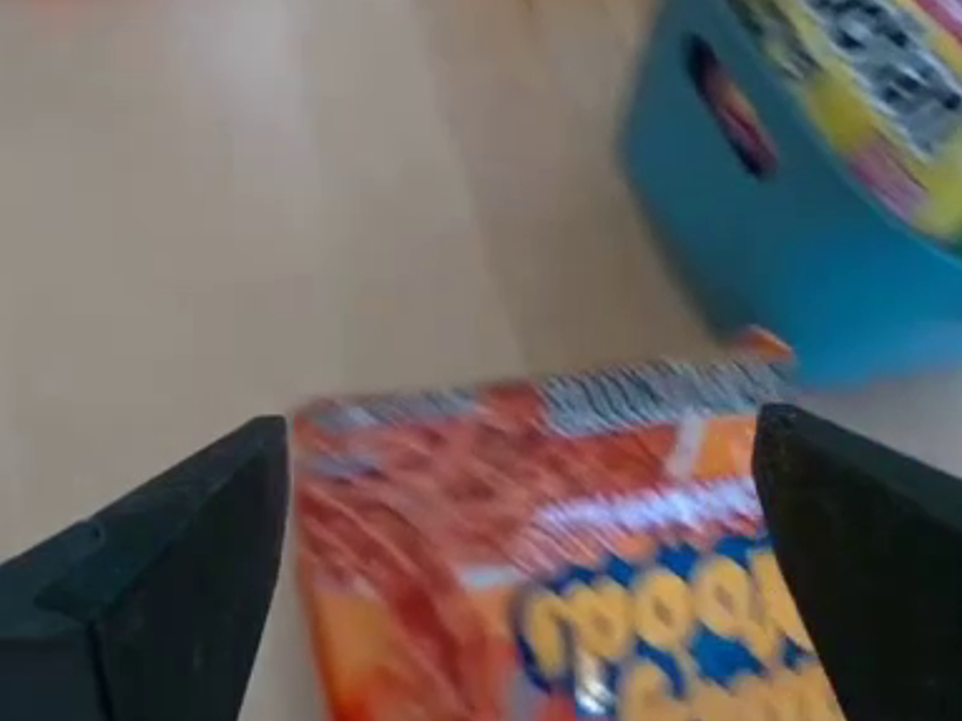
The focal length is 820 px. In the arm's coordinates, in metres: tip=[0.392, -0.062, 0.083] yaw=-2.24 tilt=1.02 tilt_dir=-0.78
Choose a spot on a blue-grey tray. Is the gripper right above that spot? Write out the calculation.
Blue-grey tray: pixel (762, 199)
Going straight down, the gripper lands at: (435, 598)
Gap right in the picture ≈ 0.078 m
Gap up in the picture ≈ 0.098 m
Picture right, in the arm's axes = (cos(yaw), sin(yaw)) = (cos(-2.24), sin(-2.24)) = (-0.620, -0.784)
Picture up, in the arm's axes = (-sin(yaw), cos(yaw)) = (0.784, -0.620)
Move = gap right * picture right + gap up * picture up = 0.078 * (-0.620, -0.784) + 0.098 * (0.784, -0.620) = (0.028, -0.122) m
Goal = tip + move = (0.392, -0.062) + (0.028, -0.122) = (0.420, -0.184) m
Length of the move = sqrt(0.028^2 + (-0.122)^2) = 0.125 m
Lined up (within 0.02 m)? 0.125 >= 0.02, so no
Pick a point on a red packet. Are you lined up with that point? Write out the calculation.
Red packet: pixel (573, 551)
Going straight down, the gripper lands at: (435, 598)
Gap right in the picture ≈ 0.027 m
Gap up in the picture ≈ 0.011 m
Picture right, in the arm's axes = (cos(yaw), sin(yaw)) = (cos(-2.24), sin(-2.24)) = (-0.620, -0.784)
Picture up, in the arm's axes = (-sin(yaw), cos(yaw)) = (0.784, -0.620)
Move = gap right * picture right + gap up * picture up = 0.027 * (-0.620, -0.784) + 0.011 * (0.784, -0.620) = (-0.008, -0.028) m
Goal = tip + move = (0.392, -0.062) + (-0.008, -0.028) = (0.384, -0.090) m
Length of the move = sqrt((-0.008)^2 + (-0.028)^2) = 0.029 m
Lined up (within 0.02 m)? 0.029 >= 0.02, so no
